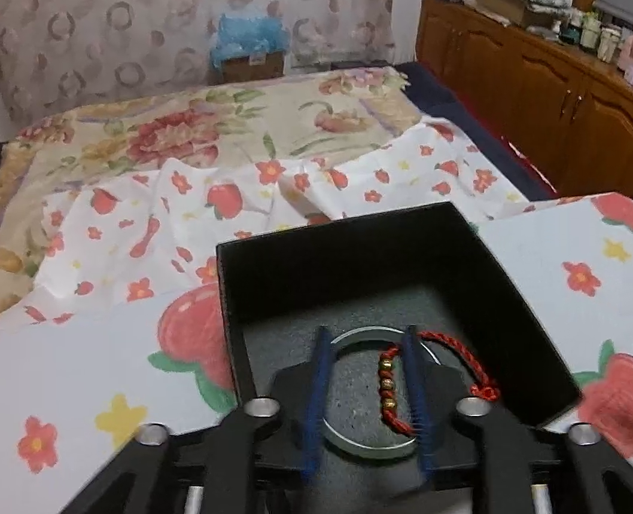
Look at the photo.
Operator: Point <355, 209> closer than point <463, 267>? (yes/no)
Robot: No.
Operator: How far does point <314, 310> lie from the point of view of this shot? Use a full sentence.
Robot: The depth of point <314, 310> is 0.212 metres.
Operator: How far away from the viewer does point <206, 406> sit? Use a full sentence.
Robot: The range from the camera to point <206, 406> is 0.175 metres.
Operator: Point <181, 231> closer than point <191, 300>? (yes/no)
Robot: No.
Operator: Looking at this photo, what's the depth of point <358, 25>? Use a full sentence.
Robot: Point <358, 25> appears at a camera distance of 1.698 metres.
